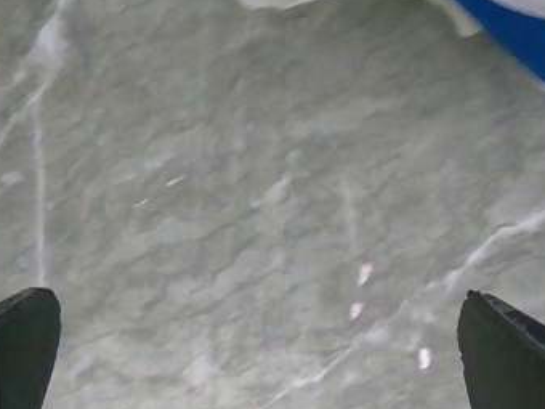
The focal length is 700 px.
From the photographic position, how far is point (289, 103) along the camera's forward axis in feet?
0.85

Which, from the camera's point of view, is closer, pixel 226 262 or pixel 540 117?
pixel 540 117

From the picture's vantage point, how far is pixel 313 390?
10.62 inches

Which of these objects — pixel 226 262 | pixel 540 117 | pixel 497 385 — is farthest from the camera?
pixel 226 262

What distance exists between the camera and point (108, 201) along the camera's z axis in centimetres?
27.3

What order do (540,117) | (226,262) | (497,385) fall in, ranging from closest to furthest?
(497,385) < (540,117) < (226,262)

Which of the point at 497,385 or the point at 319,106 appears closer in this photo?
the point at 497,385

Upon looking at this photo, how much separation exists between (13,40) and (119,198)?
0.239ft

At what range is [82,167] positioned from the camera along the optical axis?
27.3 centimetres

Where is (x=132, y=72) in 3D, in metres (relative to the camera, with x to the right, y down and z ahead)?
(-0.053, -0.050, 0.265)

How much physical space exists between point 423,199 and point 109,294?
0.13 m

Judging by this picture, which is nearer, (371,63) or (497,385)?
(497,385)

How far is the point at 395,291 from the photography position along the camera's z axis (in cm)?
26.0

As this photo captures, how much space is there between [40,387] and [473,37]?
184 millimetres

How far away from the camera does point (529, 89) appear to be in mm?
244

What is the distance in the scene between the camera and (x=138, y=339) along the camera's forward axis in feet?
0.91

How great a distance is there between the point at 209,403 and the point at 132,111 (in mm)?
119

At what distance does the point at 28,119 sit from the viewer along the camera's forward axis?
27.4cm

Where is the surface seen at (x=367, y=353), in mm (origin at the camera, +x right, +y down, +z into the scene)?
(37, 57, 265)

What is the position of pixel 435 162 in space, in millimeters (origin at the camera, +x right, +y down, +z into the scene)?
(59, -15, 252)

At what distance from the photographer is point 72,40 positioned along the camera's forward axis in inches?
10.53

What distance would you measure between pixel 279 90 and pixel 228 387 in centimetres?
11.7

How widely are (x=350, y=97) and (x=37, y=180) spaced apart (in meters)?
0.13
